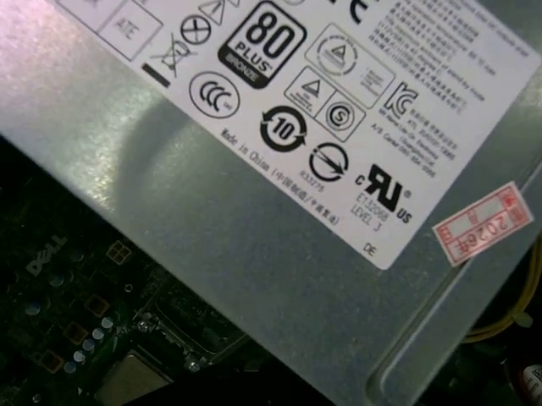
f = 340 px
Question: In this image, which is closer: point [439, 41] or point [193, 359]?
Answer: point [439, 41]

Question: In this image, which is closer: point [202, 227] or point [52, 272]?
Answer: point [202, 227]

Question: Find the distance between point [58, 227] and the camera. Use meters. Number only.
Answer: 0.183

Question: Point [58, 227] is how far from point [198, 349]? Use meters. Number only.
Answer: 0.103

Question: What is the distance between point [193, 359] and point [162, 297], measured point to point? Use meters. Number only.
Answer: 0.039

